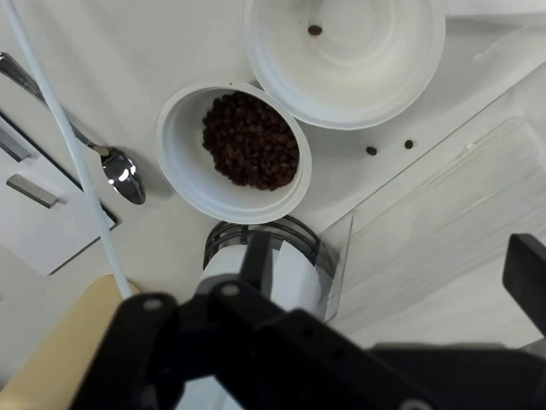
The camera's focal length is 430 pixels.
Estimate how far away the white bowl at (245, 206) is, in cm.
42.7
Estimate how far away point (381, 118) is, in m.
0.364
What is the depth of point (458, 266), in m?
0.327
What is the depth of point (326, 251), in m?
0.525
